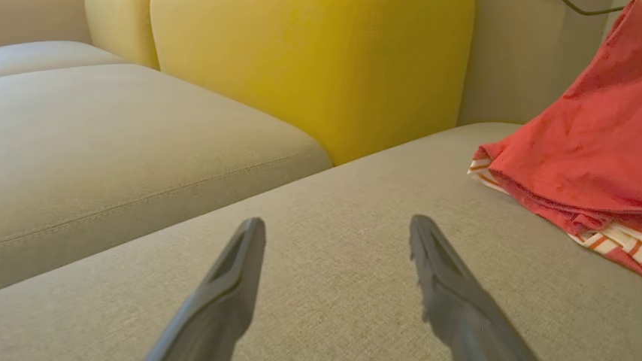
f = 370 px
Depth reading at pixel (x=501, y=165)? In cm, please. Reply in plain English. As far as I can tell, pixel (x=501, y=165) is 34.1 centimetres from the camera.
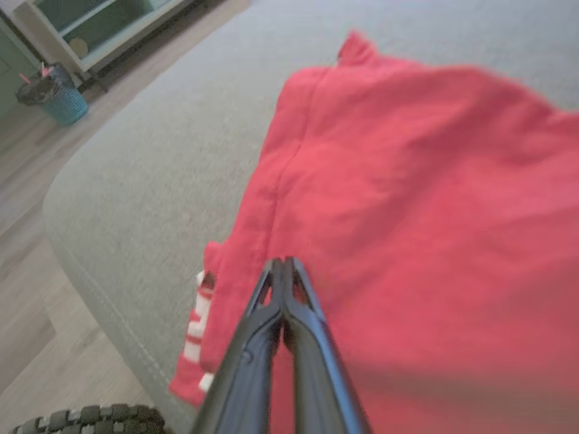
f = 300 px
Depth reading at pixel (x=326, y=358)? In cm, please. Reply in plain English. As far as I can tell, pixel (x=326, y=358) is 6.3 centimetres from the camera.
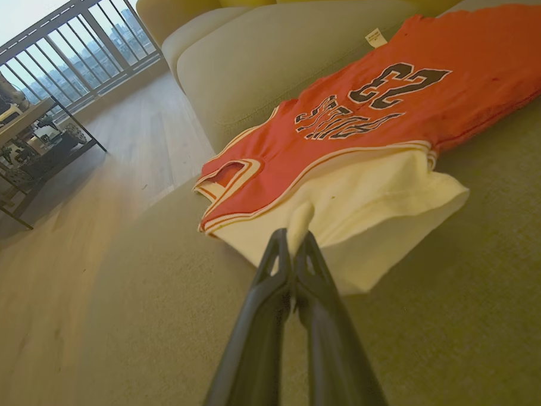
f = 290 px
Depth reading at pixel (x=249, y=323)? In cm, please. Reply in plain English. As far as I can tell, pixel (x=249, y=323) is 6.5 centimetres from the camera.
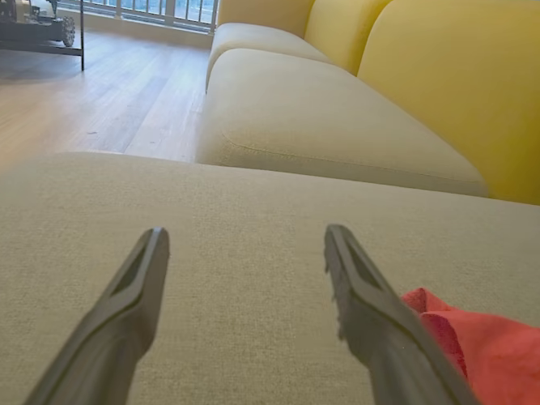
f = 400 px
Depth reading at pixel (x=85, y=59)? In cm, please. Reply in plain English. As far as I can tell, pixel (x=85, y=59) is 229.6 centimetres from the camera.
